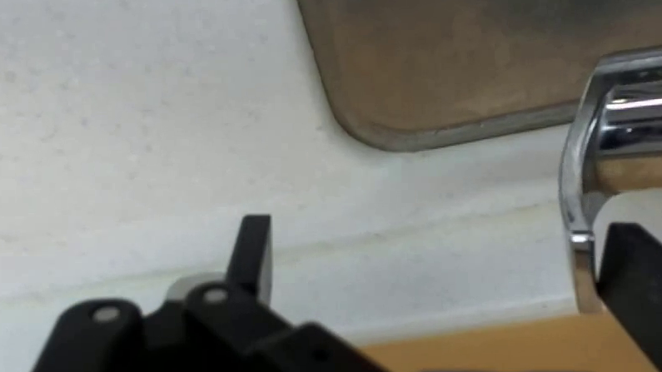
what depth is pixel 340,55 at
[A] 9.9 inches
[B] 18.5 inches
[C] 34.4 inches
A
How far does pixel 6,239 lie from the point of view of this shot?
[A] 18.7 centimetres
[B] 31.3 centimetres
B
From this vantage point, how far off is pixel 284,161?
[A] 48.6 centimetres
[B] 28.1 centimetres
B
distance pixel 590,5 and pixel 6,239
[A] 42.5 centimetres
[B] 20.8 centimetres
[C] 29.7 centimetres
C
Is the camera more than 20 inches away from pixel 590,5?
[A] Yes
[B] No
B
